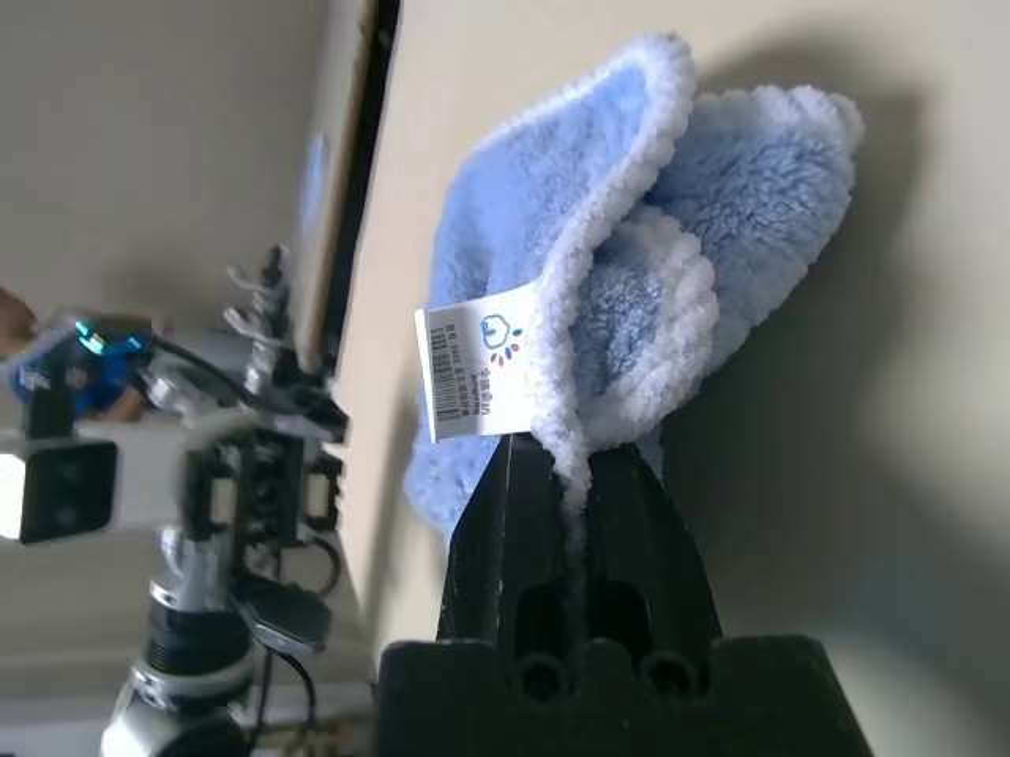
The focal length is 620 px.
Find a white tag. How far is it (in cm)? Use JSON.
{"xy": [471, 343], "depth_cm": 12.2}
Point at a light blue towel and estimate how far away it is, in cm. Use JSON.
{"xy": [665, 213], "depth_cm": 11.8}
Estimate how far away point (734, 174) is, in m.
0.11
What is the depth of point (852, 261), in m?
0.12
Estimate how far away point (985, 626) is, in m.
0.09
